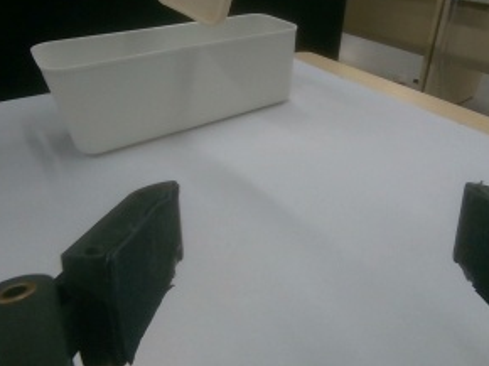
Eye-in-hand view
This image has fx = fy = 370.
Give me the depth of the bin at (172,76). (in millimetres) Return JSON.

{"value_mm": 370}

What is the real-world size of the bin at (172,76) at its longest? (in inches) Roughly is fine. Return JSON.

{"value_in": 10}

